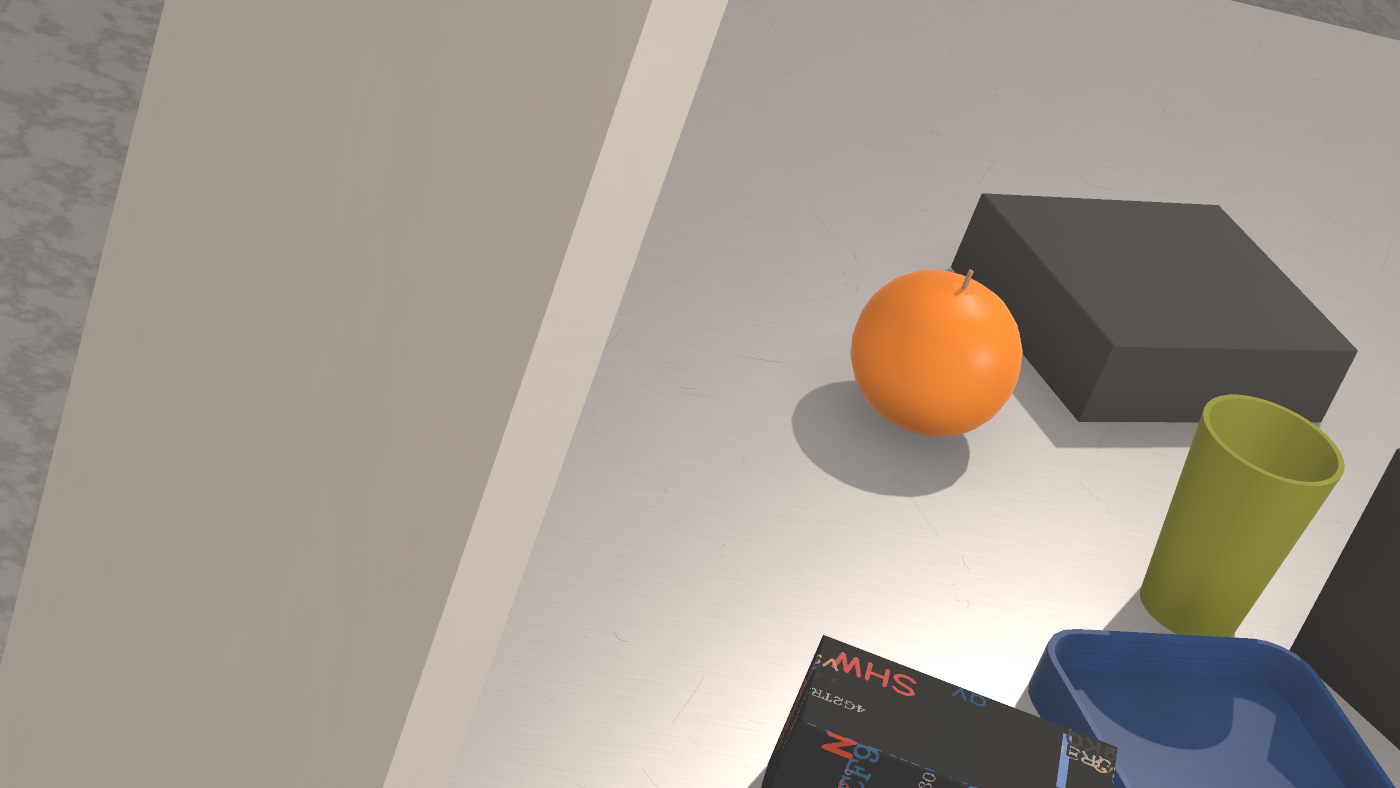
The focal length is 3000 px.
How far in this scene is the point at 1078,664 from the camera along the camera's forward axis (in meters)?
1.343

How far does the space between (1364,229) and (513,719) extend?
851mm

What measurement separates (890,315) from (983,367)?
51 millimetres

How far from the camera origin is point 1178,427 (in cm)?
156.8

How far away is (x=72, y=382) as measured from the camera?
2148 millimetres

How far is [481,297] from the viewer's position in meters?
0.934

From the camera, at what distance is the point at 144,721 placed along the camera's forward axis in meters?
1.487

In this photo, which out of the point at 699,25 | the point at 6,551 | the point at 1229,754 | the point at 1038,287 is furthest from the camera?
the point at 6,551

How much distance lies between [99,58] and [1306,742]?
7.471ft

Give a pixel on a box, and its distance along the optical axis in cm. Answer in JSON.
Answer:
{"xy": [1151, 308], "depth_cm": 156.1}

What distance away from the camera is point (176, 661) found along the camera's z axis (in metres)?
1.419

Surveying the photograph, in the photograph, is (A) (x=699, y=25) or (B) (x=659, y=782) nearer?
(A) (x=699, y=25)

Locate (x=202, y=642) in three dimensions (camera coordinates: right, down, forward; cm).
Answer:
(-22.4, 11.2, 135.2)

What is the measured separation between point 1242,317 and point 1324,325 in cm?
5.4

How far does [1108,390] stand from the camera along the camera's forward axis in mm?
1533

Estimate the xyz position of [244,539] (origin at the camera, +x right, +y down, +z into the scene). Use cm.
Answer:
(-19.6, 6.3, 129.1)

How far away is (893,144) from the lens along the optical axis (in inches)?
68.62

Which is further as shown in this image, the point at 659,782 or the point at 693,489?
the point at 693,489
